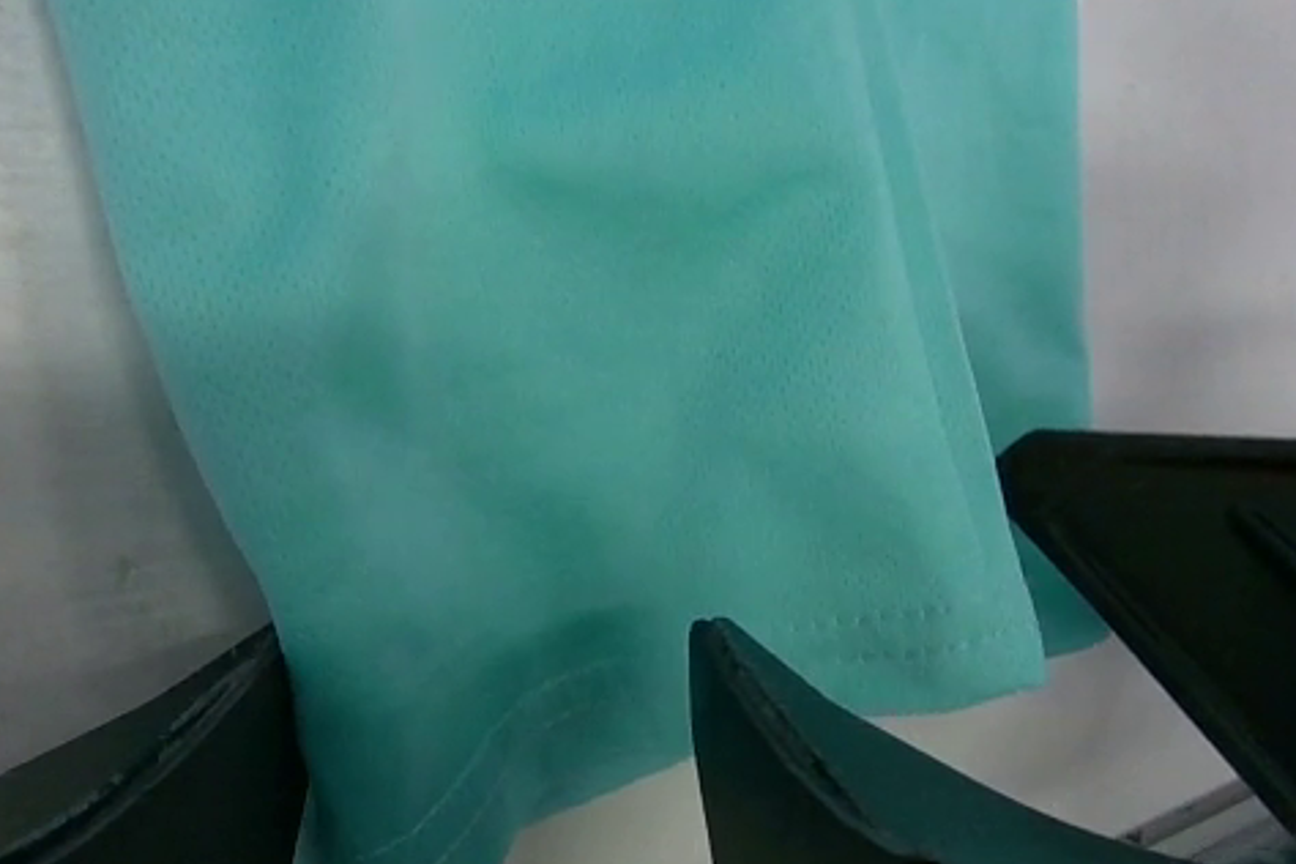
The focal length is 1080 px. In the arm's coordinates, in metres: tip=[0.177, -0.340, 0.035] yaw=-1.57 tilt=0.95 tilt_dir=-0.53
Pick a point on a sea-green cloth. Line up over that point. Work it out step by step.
Sea-green cloth: at (591, 206)
Spot straight below the gripper: (485, 629)
Offset right in the image ≈ 0.017 m
Offset up in the image ≈ 0.060 m
Image right, in the arm's axes = (cos(yaw), sin(yaw)) = (cos(-1.57), sin(-1.57)) = (0.001, -1.000)
Image up, in the arm's axes = (-sin(yaw), cos(yaw)) = (1.000, 0.001)
Move = offset right × image right + offset up × image up = 0.017 × (0.001, -1.000) + 0.060 × (1.000, 0.001) = (0.060, -0.017) m
Target = tip + move = (0.177, -0.340) + (0.060, -0.017) = (0.237, -0.357) m
Length of the move = √(0.060² + (-0.017)²) = 0.062 m
Lined up before the move (within 0.02 m)? 0.062 ≥ 0.02, so no
